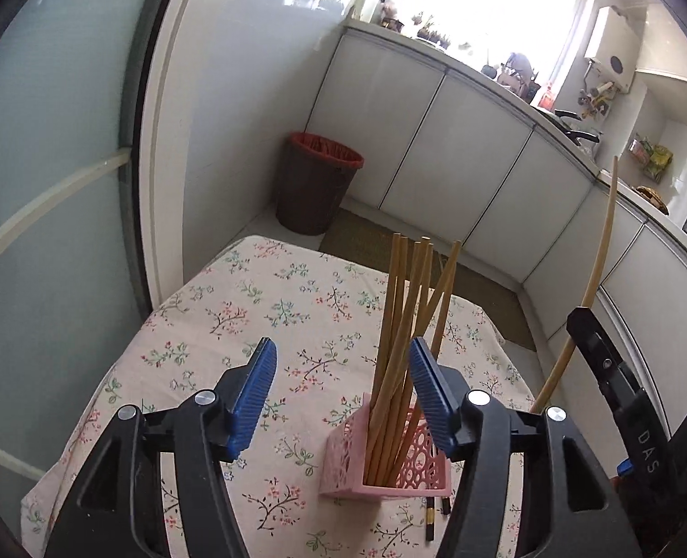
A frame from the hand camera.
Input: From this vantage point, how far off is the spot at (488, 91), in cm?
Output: ~74.1 cm.
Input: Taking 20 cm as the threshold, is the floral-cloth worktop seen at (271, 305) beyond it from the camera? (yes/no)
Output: Yes.
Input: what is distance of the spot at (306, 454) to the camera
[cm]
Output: ~23.0 cm.
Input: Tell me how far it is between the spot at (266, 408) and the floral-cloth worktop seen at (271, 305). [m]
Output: ~0.140 m.
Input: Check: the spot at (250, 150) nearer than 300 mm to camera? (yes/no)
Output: No.
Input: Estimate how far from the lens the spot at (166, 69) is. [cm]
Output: ~14.0 cm.
